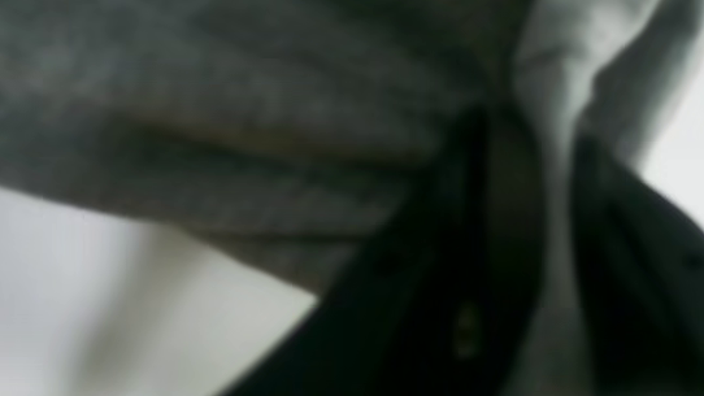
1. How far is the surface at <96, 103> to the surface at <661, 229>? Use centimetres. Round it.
9 cm
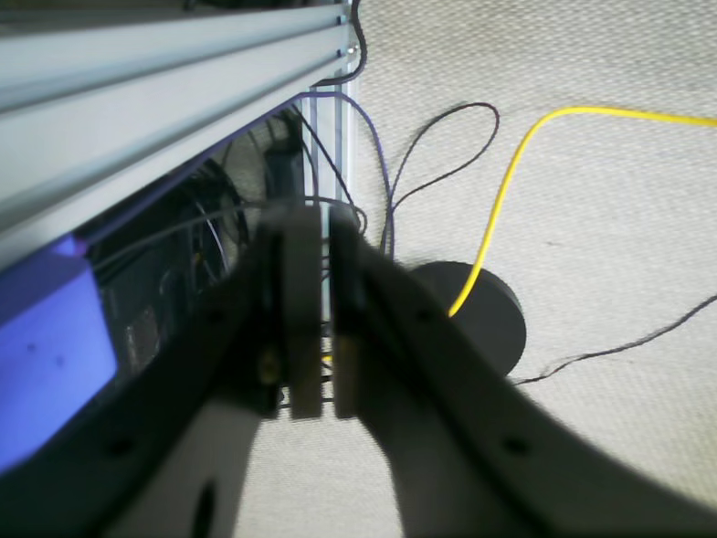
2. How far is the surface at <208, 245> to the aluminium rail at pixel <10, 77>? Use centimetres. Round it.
53 cm
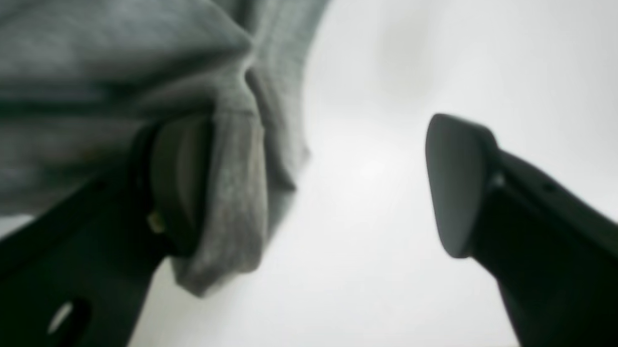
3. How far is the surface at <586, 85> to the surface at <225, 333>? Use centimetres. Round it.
34 cm
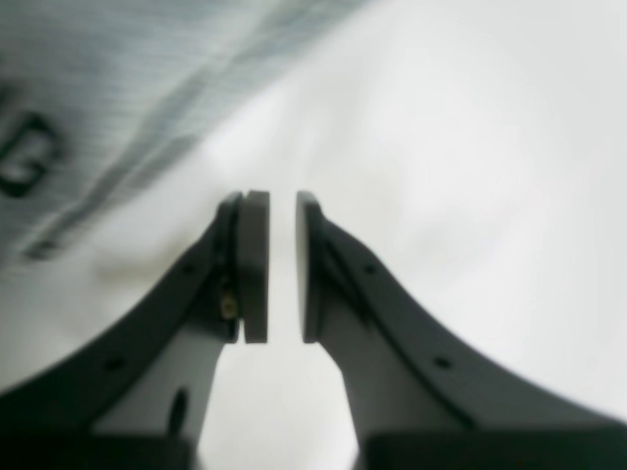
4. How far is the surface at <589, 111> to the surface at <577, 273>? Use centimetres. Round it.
9 cm
